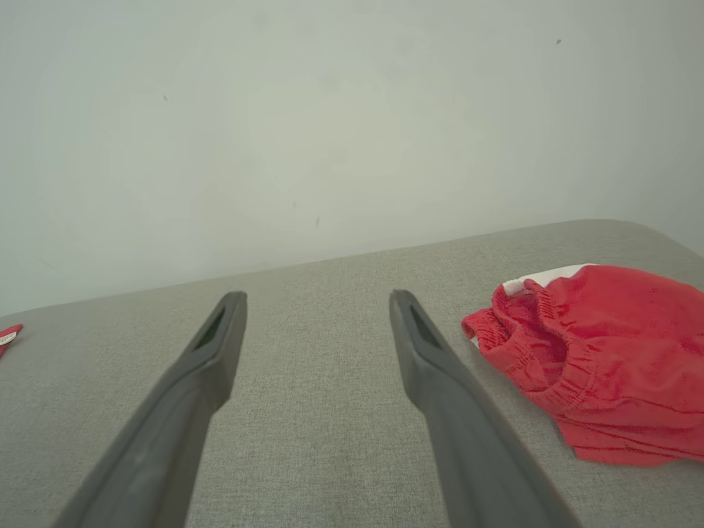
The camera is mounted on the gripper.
Q1. Is point (419, 492) nearer the camera than point (508, 389) is?
(A) Yes
(B) No
A1. A

Q2. How far apart are point (126, 108) and point (608, 103) in real space, point to point?
(A) 71.2 centimetres
(B) 286.6 centimetres
(C) 142.8 centimetres
A2. A

Q3. Is point (308, 55) less than 20 centimetres out from the lens?
(A) Yes
(B) No
A3. B

Q4. From where this photo was taken, how far away is point (126, 108)?
(A) 52.0 centimetres
(B) 28.7 centimetres
A4. A

